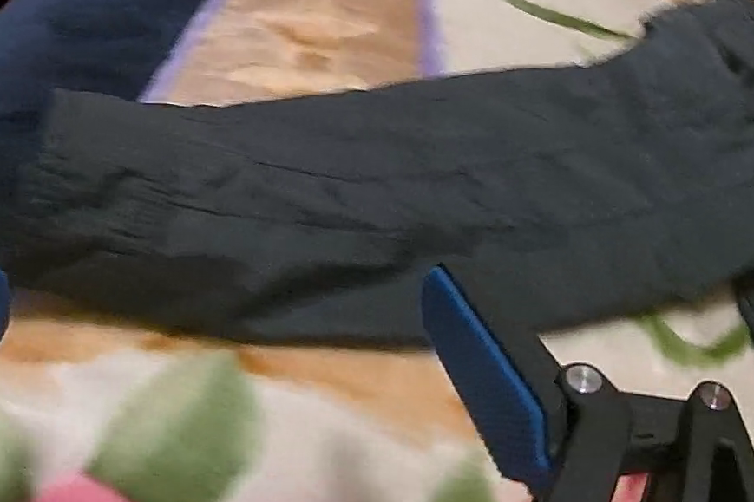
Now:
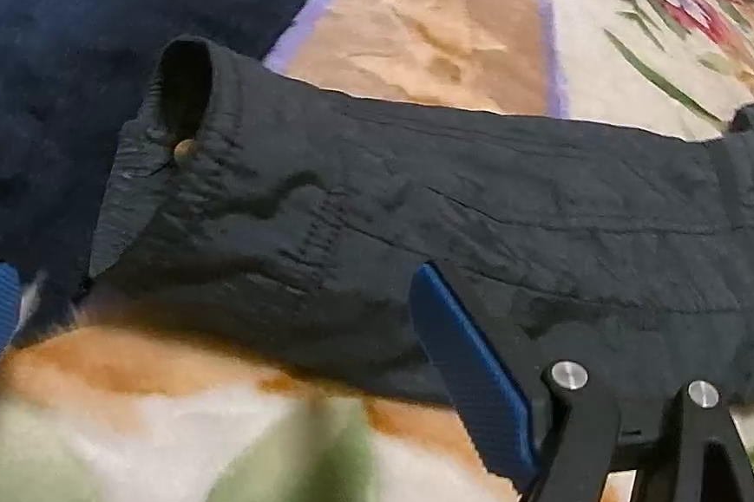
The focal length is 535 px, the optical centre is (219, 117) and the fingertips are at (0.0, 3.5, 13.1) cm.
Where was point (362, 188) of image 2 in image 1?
[184, 173]
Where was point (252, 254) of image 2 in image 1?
[91, 235]
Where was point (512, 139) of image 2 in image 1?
[366, 107]
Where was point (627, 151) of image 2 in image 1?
[502, 89]
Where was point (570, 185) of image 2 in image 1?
[431, 133]
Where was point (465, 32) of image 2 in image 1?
[333, 24]
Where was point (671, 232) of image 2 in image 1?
[559, 153]
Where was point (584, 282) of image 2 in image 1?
[444, 216]
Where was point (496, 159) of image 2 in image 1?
[347, 128]
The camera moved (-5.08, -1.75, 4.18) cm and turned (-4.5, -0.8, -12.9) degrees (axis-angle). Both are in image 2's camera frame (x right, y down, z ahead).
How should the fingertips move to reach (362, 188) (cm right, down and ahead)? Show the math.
In image 1: (184, 173)
Lens distortion: small
Without the rotation = (184, 173) rotated by (4.5, 0.8, 12.9) degrees = (185, 123)
Parallax in x = 185 - 362 = -177 px
Pixels from centre = 185 - 219 = -34 px
Depth = (focal length * move right - pixels from centre * move ahead) / parallax = (535 * (-5.08) - (-34) * 4.18) / (-177) = (-2717.8 - (-142.12)) / (-177) = -2575.68 / (-177) = 14.6 cm
Right of the camera = (x - centre x) * depth / focal length = (362 - 219) * 14.6 / 535 = 3.9 cm
Down from the camera = (y - centre y) * depth / focal length = (188 - 117) * 14.6 / 535 = 1.9 cm
From the fingertips = (right, down, depth) - fingertips = (3.9, 1.9, 14.6) - (0.0, 3.5, 13.1) = (3.9, -1.6, 1.5) cm
Between the fingers? no
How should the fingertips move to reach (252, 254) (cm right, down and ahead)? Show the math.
In image 1: (91, 235)
Lens distortion: small
Without the rotation = (91, 235) rotated by (4.5, 0.8, 12.9) degrees = (82, 162)
Parallax in x = 82 - 252 = -170 px
Pixels from centre = 82 - 219 = -137 px
Depth = (focal length * move right - pixels from centre * move ahead) / parallax = (535 * (-5.08) - (-137) * 4.18) / (-170) = (-2717.8 - (-572.66)) / (-170) = -2145.14 / (-170) = 12.6 cm
Right of the camera = (x - centre x) * depth / focal length = (252 - 219) * 12.6 / 535 = 0.8 cm
Down from the camera = (y - centre y) * depth / focal length = (254 - 117) * 12.6 / 535 = 3.2 cm
From the fingertips = (right, down, depth) - fingertips = (0.8, 3.2, 12.6) - (0.0, 3.5, 13.1) = (0.8, -0.3, -0.5) cm
Between the fingers? yes
